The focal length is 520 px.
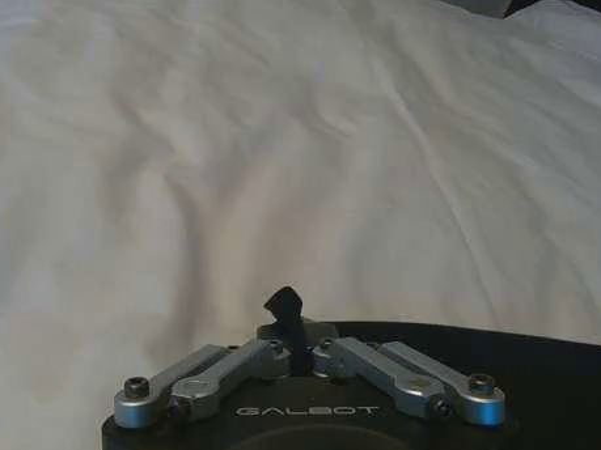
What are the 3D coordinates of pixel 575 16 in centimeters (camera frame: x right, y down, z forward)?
(71.3, -54.4, 137.9)

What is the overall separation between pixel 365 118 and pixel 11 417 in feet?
1.17

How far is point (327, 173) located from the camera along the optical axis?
346mm

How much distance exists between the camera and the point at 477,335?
0.25 meters

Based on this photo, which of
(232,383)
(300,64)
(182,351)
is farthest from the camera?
(300,64)

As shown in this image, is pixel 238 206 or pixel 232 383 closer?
pixel 232 383

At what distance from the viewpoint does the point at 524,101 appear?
658 millimetres

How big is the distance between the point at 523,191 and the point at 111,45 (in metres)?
0.36

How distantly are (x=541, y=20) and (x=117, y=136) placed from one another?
148.5 cm

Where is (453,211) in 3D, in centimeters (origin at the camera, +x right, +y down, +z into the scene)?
(10.2, -0.9, 35.3)

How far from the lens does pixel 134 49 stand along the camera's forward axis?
0.42m

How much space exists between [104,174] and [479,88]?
51.8 cm

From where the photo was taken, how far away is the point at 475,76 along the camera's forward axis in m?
0.69

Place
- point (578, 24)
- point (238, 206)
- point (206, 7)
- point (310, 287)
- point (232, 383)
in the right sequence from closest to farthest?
point (232, 383) < point (310, 287) < point (238, 206) < point (206, 7) < point (578, 24)

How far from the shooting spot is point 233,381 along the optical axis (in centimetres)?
14.4

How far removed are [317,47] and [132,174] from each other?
366 millimetres

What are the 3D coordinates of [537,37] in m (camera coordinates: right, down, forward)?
(0.590, -0.471, 1.321)

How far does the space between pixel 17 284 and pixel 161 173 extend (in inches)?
4.14

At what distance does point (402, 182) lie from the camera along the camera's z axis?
0.36 m

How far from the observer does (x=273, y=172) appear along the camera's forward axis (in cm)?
32.6

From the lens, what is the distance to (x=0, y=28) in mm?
404

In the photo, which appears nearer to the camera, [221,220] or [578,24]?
[221,220]

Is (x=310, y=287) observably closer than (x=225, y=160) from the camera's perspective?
Yes
